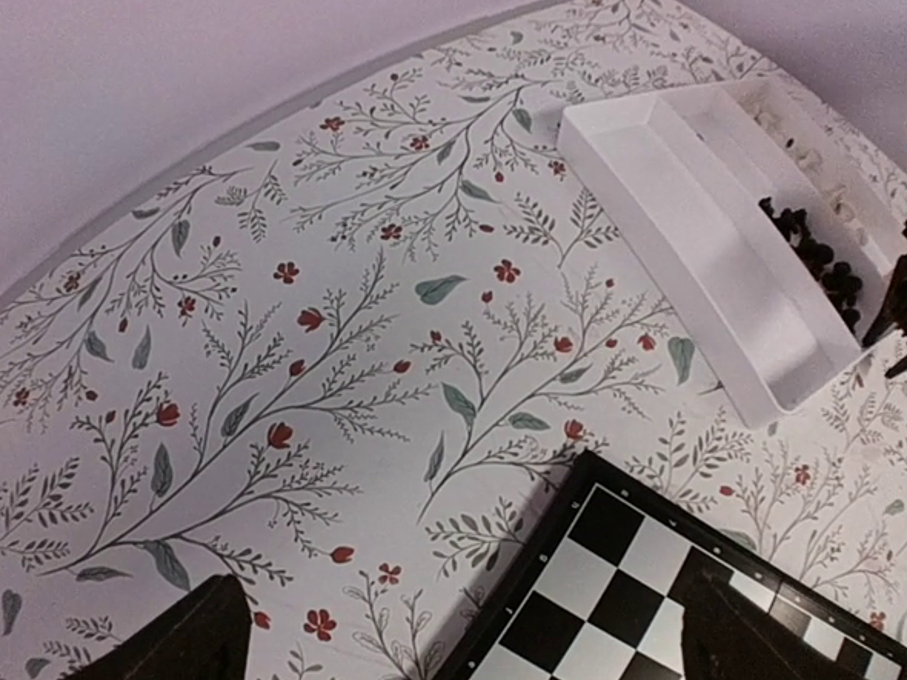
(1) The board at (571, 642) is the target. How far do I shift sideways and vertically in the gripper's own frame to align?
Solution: 52 millimeters right, 138 millimeters down
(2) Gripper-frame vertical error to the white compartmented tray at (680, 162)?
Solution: 57 millimeters up
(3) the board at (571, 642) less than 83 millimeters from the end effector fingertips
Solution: No
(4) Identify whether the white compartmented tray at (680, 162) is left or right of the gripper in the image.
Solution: Right
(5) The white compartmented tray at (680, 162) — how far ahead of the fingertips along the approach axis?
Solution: Roughly 358 millimeters
